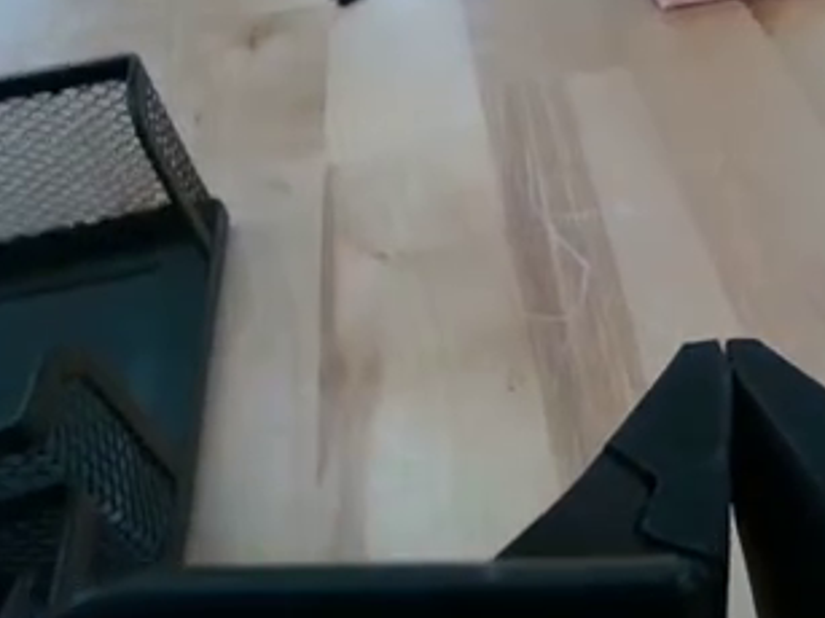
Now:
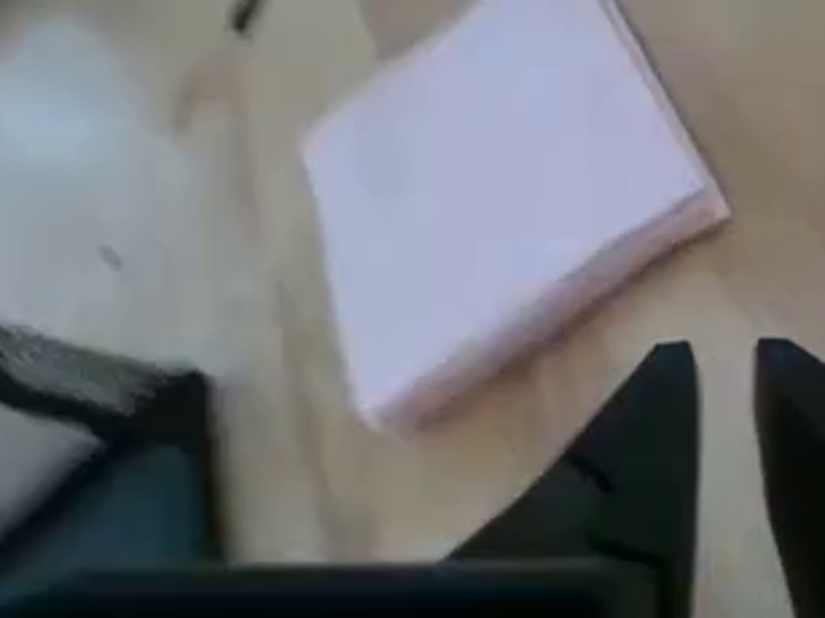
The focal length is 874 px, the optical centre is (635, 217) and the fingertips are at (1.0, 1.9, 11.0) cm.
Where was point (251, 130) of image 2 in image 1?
[331, 71]
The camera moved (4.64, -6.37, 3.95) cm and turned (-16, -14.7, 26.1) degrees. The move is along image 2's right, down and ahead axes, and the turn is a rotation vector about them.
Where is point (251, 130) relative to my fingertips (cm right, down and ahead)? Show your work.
Match in image 1: (331, 71)
Lens distortion: small
Without the rotation = (331, 71) rotated by (16, 14.7, -26.1) degrees = (461, -68)
Parallax in x = 461 − 251 = 210 px
Pixels from centre = 461 − 635 = -174 px
Depth = (focal length × move right − pixels from centre × move ahead) / parallax = (874 × 4.64 − (-174) × 3.95) / 210 = (4055.36 − (-687.3)) / 210 = 4742.66 / 210 = 22.6 cm
Right of the camera = (x − centre x) × depth / focal length = (251 − 635) × 22.6 / 874 = -9.9 cm
Down from the camera = (y − centre y) × depth / focal length = (130 − 217) × 22.6 / 874 = -2.2 cm
From the fingertips = (right, down, depth) − fingertips = (-9.9, -2.2, 22.6) − (1.0, 1.9, 11.0) = (-10.9, -4.1, 11.6) cm
Between the fingers? no
